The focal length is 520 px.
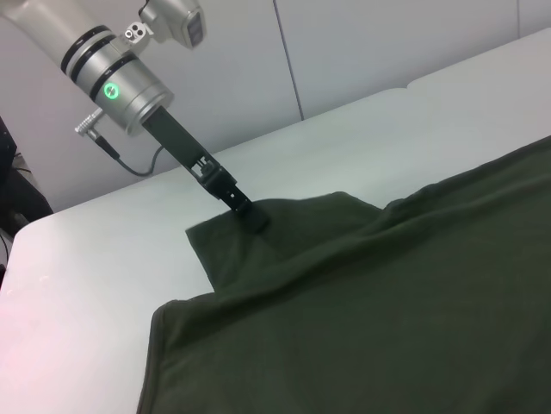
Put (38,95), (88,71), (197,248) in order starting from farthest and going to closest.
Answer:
(38,95), (197,248), (88,71)

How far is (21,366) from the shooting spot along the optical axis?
45.6cm

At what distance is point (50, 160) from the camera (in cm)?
74.2

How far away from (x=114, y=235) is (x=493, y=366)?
17.79 inches

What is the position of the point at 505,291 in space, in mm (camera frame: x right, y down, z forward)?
(161, 60, 377)

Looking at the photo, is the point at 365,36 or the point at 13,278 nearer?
the point at 13,278

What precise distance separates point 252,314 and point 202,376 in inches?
2.53

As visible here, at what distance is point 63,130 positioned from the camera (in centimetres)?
72.8

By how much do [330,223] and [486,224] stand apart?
0.143 meters

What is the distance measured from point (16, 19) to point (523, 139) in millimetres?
505

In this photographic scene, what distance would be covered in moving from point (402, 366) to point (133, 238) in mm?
369

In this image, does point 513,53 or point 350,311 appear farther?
point 513,53

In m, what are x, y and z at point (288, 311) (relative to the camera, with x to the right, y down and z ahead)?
(0.007, 0.082, 0.413)

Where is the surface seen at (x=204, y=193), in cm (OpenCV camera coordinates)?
(-9.6, -1.9, 66.2)

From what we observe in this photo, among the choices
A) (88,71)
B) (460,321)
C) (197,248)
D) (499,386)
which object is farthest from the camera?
(197,248)

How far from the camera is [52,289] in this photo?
55.6 cm

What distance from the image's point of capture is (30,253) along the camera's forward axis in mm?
644

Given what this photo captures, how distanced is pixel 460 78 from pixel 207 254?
0.479 metres

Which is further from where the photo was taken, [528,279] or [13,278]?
[13,278]

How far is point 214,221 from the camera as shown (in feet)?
1.886

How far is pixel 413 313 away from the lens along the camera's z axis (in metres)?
0.380

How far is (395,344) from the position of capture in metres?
0.360

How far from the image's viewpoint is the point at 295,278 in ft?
1.438
